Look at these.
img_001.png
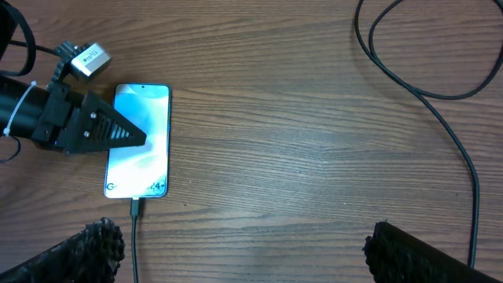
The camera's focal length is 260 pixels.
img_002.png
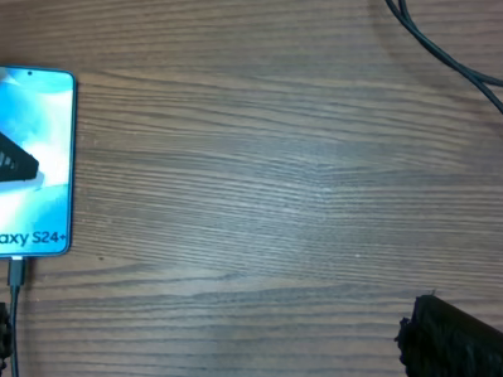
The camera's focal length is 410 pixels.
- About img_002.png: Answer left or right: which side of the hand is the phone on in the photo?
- left
